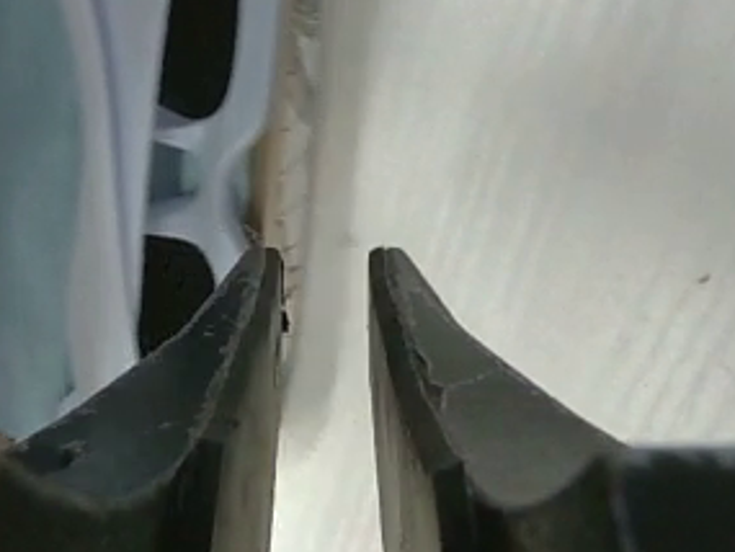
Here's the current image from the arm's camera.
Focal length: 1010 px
Not the pixel distance, the real one: how far is the surface at (233, 321) from the surface at (607, 130)? No need to be exact.
The vector from the surface at (233, 321) to the surface at (607, 130) has a length of 99 mm.

Give an estimate of the distance between the surface at (661, 344) and the surface at (207, 383). No need to be exact.
The real-world distance between the surface at (661, 344) and the surface at (207, 383) is approximately 127 mm.

Need depth of the surface at (617, 421) from the camera. No need to be exact.
The z-distance from the camera to the surface at (617, 421) is 209 mm.

What depth would a depth sensor at the camera report for the surface at (315, 24)? No need to be exact.
In this image, the depth of the surface at (315, 24) is roughly 186 mm.

Estimate the real-world distance between the surface at (617, 421) and the surface at (315, 24). No need to be exact.
Measured point to point, the surface at (617, 421) and the surface at (315, 24) are 100 mm apart.

the camera and the surface at (661, 344) less than 83 mm apart? (Y/N)
N

